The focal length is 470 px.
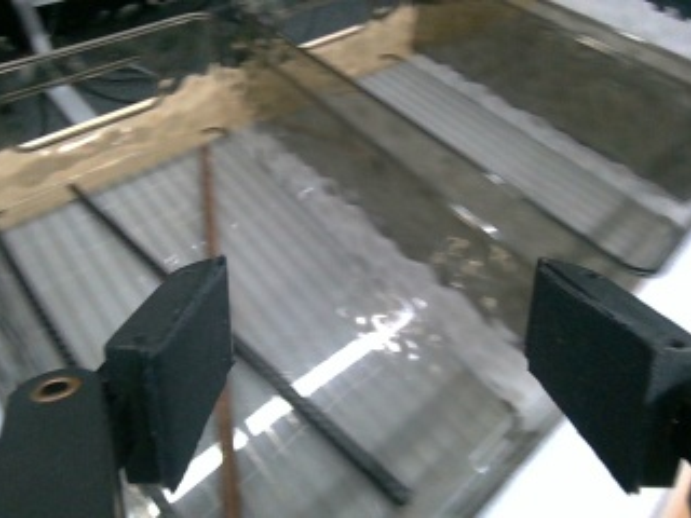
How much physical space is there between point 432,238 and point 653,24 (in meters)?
0.353

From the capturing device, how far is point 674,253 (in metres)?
0.174

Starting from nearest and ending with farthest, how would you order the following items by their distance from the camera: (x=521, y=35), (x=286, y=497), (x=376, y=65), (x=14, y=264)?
(x=286, y=497) < (x=14, y=264) < (x=521, y=35) < (x=376, y=65)

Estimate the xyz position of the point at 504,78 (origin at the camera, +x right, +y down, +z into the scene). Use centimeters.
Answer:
(11.5, -13.0, 33.9)

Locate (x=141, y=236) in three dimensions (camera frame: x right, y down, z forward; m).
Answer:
(-0.110, -0.012, 0.251)

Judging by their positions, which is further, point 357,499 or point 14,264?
point 14,264

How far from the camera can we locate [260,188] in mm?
279

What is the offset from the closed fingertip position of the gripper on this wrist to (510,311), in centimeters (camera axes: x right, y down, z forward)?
(5.6, 1.3, 7.0)

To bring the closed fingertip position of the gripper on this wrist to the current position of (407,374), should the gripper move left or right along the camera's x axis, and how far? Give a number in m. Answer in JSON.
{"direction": "right", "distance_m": 0.020}

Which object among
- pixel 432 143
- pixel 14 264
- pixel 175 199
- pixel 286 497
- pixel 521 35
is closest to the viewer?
pixel 286 497

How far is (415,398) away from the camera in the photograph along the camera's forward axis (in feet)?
0.684

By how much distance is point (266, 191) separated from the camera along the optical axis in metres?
0.279

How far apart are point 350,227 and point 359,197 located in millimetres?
25

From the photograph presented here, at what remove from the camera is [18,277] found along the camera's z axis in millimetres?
228

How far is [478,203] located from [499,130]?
0.534ft

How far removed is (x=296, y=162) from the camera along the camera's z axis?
25.5 cm

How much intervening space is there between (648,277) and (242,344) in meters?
0.165

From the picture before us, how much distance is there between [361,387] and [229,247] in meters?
0.103

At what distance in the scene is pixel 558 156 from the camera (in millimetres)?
326

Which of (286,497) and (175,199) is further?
(175,199)

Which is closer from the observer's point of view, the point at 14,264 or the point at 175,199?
the point at 14,264

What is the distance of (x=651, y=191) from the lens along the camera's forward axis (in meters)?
0.299

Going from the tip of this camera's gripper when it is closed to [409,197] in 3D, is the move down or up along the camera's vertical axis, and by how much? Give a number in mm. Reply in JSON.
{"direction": "up", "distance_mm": 33}

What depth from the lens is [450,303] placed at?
0.209 m

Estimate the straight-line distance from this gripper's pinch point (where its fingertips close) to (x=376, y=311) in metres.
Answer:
0.122

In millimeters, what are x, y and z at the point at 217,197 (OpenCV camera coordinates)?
(-75, -36, 273)

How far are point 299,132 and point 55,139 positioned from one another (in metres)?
0.134
